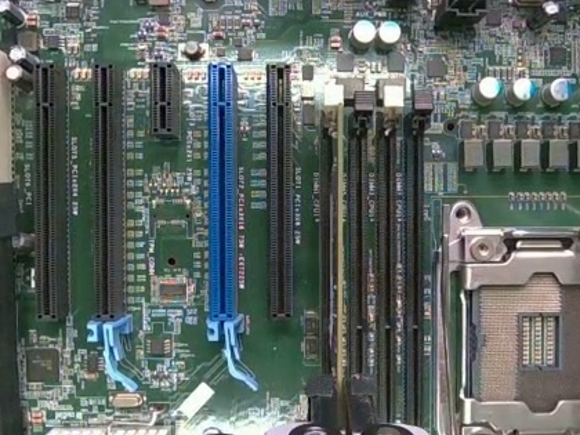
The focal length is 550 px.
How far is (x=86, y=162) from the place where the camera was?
19.9cm

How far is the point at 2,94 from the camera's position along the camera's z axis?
191mm

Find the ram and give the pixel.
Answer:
(340, 258)

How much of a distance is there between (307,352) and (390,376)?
3.1 centimetres

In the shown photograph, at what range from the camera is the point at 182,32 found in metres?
0.200

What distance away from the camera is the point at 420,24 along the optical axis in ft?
0.654

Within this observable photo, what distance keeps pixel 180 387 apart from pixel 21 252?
0.242 feet

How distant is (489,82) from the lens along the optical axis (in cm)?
19.1

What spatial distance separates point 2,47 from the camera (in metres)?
0.199

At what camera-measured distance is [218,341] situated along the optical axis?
0.198 meters

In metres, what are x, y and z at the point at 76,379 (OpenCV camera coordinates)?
(-0.077, 0.059, 0.199)

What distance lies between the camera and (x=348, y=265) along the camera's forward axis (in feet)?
0.645

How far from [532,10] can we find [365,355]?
0.466 feet

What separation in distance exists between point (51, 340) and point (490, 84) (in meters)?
0.183

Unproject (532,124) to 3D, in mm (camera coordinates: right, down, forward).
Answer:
(90, -34, 199)
